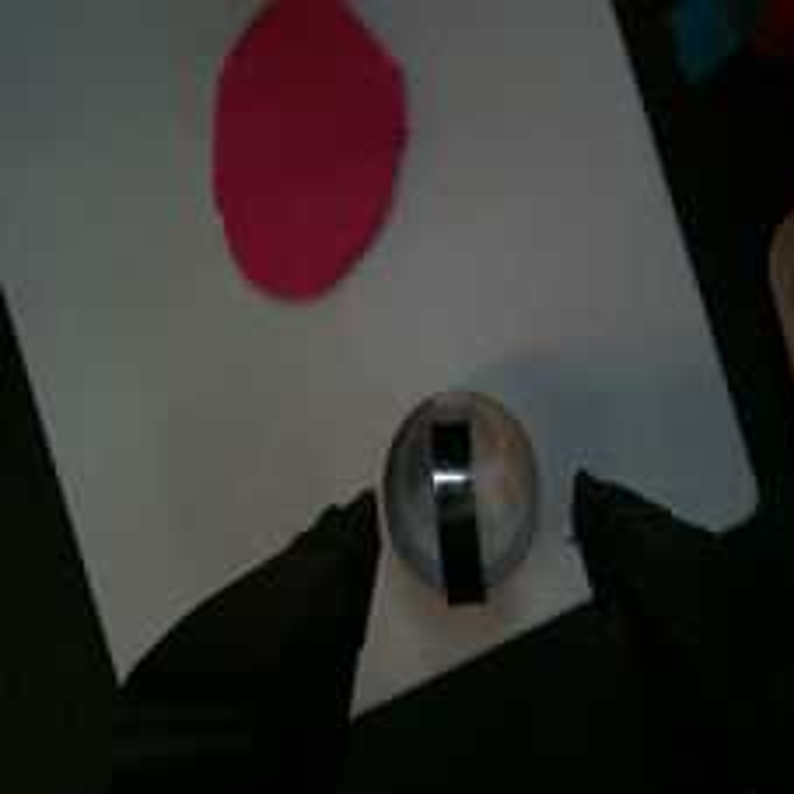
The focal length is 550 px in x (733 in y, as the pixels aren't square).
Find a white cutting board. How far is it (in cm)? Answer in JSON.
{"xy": [529, 253], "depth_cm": 22.1}
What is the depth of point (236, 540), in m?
0.228
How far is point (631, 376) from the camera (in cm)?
21.9
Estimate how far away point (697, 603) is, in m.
0.086
